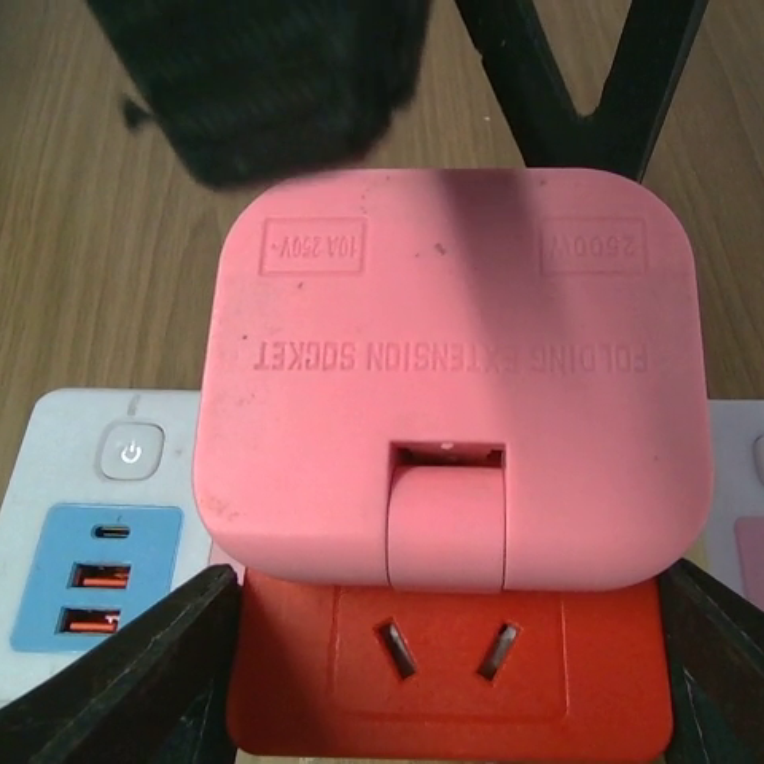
Query: Is the white power strip at [101, 497] in the direction the gripper goes when it moves right in the camera image?
Result: No
Query: If a vertical line through the gripper splits the frame and I delete the piece holding the white power strip at [101, 497], is it the left or right piece that gets deleted?
Result: Left
